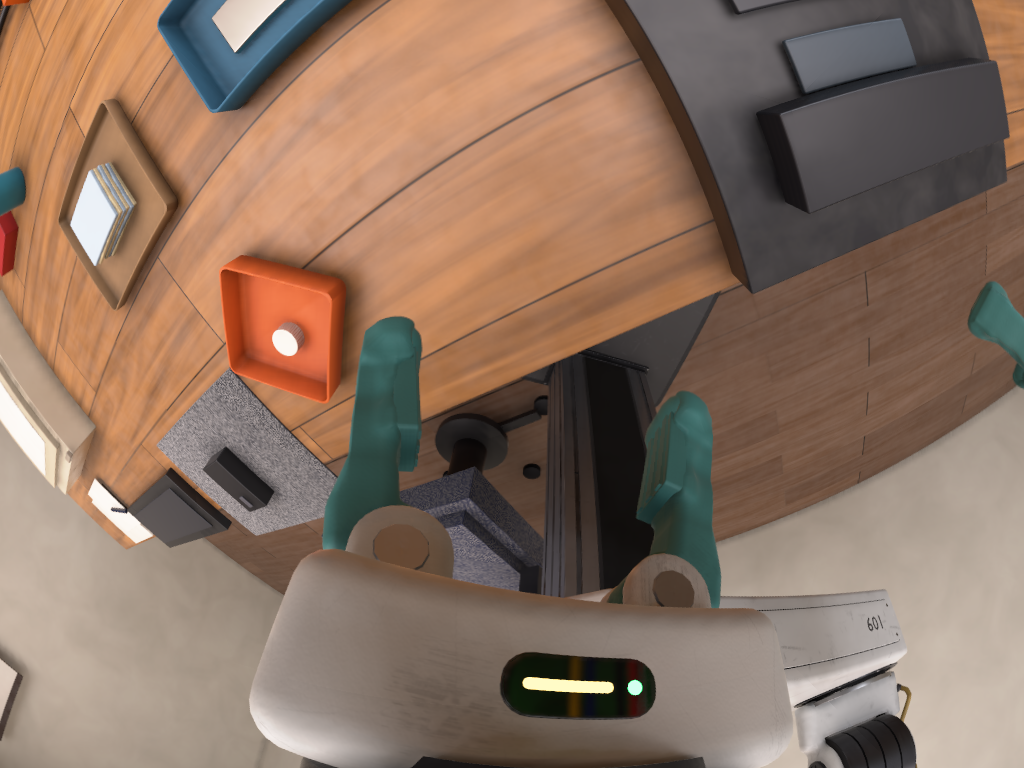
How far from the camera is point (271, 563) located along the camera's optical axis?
8.343 ft

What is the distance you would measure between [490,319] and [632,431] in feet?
1.672

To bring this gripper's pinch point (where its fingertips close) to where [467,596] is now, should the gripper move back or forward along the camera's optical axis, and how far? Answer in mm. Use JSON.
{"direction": "back", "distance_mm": 78}

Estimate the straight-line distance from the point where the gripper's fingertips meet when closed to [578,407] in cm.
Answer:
68.6

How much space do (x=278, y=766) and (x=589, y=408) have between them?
11.696 feet

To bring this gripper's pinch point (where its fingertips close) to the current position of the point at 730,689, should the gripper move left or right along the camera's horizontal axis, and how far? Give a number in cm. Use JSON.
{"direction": "right", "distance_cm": 2.0}

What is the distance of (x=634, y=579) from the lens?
0.067m

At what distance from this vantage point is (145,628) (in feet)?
5.665

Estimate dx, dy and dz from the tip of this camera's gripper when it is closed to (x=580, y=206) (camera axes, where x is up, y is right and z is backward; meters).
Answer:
(0.137, 0.044, -0.174)

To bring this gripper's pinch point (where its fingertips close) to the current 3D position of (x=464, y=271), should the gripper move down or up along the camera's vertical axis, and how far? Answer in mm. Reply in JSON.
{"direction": "up", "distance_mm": 95}

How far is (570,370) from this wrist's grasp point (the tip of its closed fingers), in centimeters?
79.0

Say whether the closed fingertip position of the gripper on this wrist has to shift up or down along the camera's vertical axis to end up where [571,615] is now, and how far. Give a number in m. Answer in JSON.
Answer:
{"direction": "down", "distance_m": 0.029}

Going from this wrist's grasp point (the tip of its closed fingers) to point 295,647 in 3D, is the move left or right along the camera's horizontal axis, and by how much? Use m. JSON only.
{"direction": "left", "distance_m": 0.032}

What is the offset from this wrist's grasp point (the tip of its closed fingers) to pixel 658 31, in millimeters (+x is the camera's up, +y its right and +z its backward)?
(218, 81, -54)

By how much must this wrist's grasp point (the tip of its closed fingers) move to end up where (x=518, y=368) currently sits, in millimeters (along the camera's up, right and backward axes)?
(14, -3, -270)

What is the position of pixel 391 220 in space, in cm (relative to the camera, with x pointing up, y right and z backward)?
(13.6, -10.0, -31.4)

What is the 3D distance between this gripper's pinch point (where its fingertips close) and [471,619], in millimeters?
87

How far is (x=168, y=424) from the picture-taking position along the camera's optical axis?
51.1 centimetres

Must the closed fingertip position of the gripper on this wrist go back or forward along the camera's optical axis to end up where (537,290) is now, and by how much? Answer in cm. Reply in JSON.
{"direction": "forward", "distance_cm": 22.0}

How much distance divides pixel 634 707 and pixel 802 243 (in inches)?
12.93
